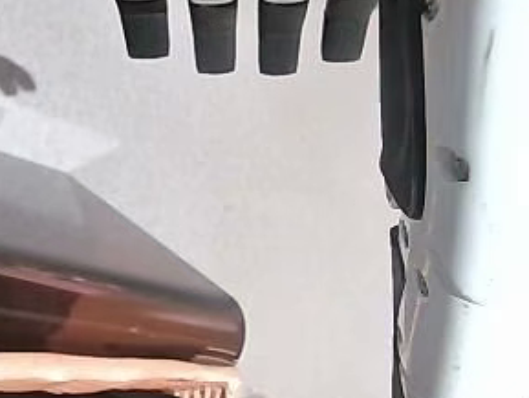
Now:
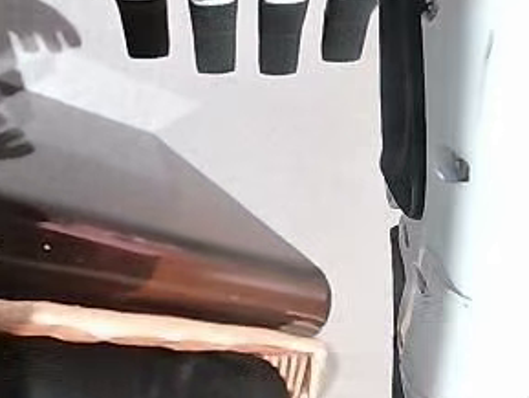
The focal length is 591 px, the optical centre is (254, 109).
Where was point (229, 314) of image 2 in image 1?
[129, 347]
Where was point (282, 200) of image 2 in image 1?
[209, 242]
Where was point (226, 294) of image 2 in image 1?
[124, 330]
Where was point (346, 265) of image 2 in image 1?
[278, 309]
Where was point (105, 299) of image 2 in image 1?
out of view
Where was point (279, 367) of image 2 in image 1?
out of view
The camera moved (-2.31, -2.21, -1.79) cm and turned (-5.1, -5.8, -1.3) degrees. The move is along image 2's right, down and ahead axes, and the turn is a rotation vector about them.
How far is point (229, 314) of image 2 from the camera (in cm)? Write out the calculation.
Match in image 1: (129, 347)
Lens distortion: small
Without the rotation = (129, 347) rotated by (5.1, 5.8, 1.3) degrees = (189, 282)
Disparity in x = 189 − 229 = -40 px
Pixels from centre = 189 − 254 = -65 px
Depth = (focal length × move right − pixels from centre × move ahead) / disparity = (591 × (-2.31) − (-65) × (-1.79)) / (-40) = (-1365.21 − 116.35) / (-40) = -1481.56 / (-40) = 37.0 cm
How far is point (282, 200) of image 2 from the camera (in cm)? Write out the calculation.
Match in image 1: (209, 242)
Lens distortion: small
Without the rotation = (209, 242) rotated by (5.1, 5.8, 1.3) degrees = (267, 187)
Disparity in x = 267 − 282 = -15 px
Pixels from centre = 267 − 254 = 13 px
Depth = (focal length × move right − pixels from centre × move ahead) / disparity = (591 × (-2.31) − 13 × (-1.79)) / (-15) = (-1365.21 − (-23.27)) / (-15) = -1341.94 / (-15) = 89.5 cm
